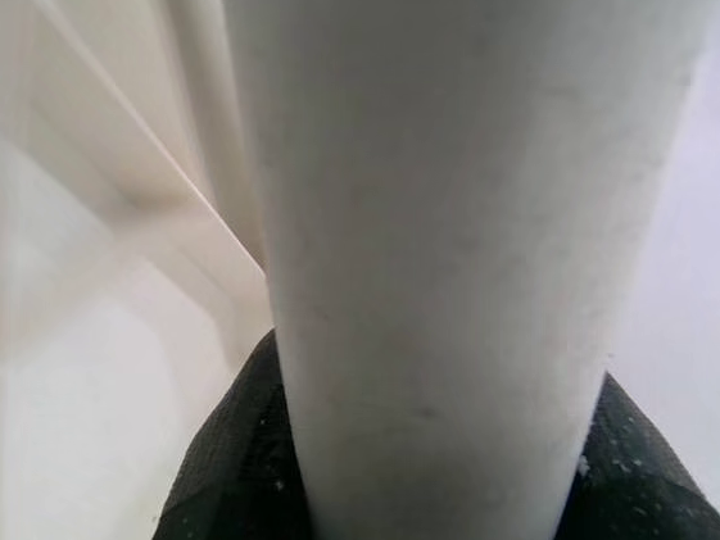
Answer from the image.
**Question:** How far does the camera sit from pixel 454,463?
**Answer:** Close to 5.3 cm.

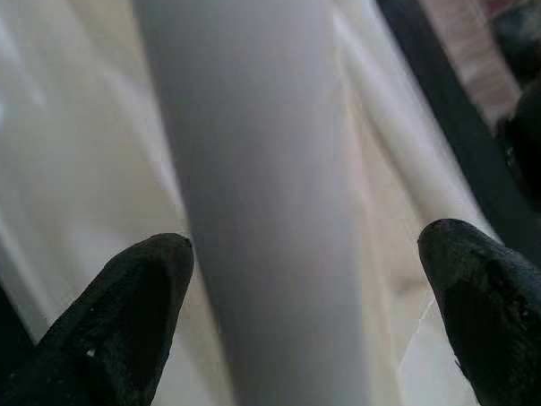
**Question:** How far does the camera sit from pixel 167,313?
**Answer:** Close to 8.6 cm.

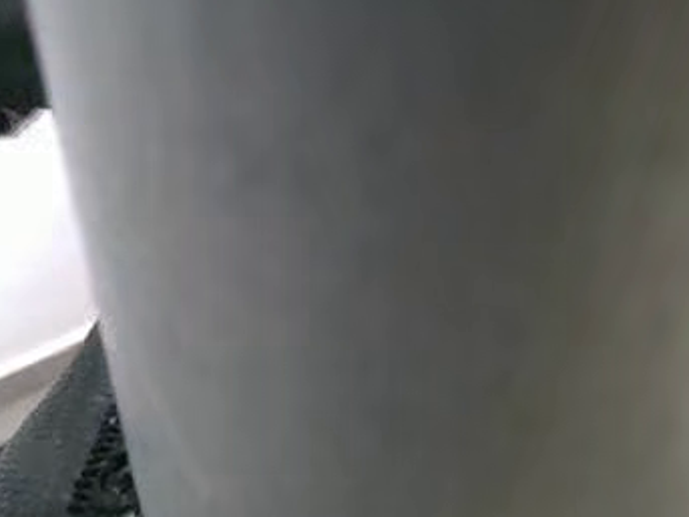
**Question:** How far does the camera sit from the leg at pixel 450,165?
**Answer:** Close to 4.4 cm.

